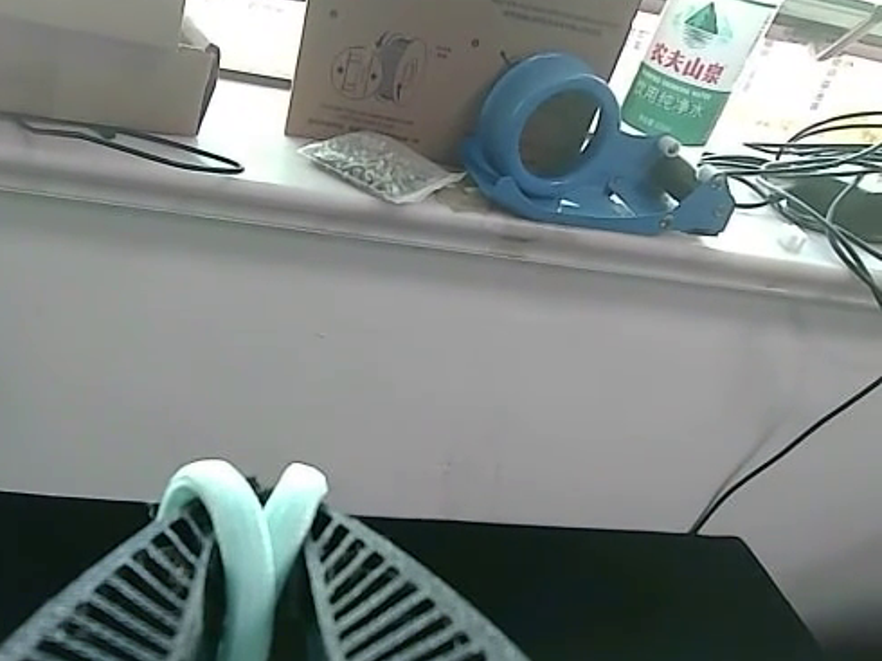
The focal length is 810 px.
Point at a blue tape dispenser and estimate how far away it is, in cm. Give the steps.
Position in the image: (632, 182)
Edge pixels: (490, 93), (661, 231)
Size in pixels = sqrt((661 - 490)**2 + (231 - 93)**2) = 220 px
True size ~ 13.6 cm
Distance = focal length * true size / size in pixels = 810 * 13.6 / 220 = 50.1 cm
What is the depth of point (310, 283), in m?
0.492
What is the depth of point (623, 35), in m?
0.491
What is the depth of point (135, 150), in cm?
43.8
